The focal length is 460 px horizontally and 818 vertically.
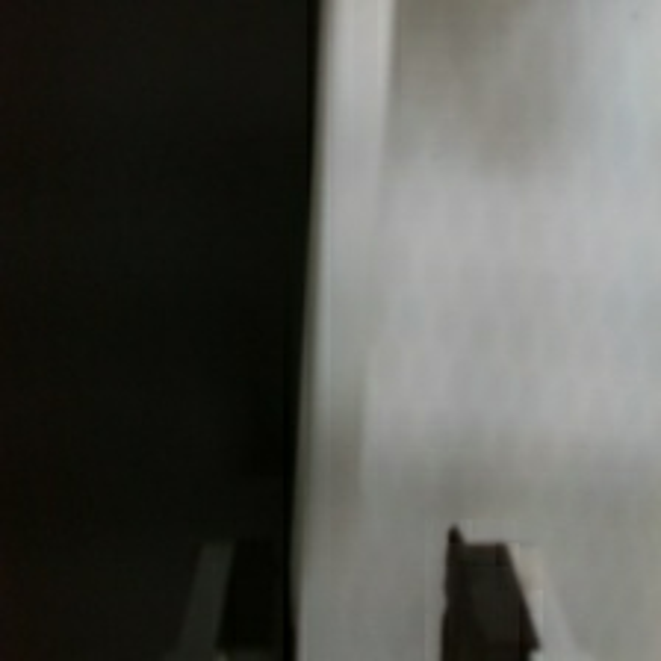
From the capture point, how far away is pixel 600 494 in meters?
0.107

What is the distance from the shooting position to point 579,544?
0.356ft

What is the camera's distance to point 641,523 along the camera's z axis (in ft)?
0.357

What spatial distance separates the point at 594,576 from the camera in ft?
0.361

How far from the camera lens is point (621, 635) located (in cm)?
11.3

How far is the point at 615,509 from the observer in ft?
0.354

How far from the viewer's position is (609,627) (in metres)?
0.112
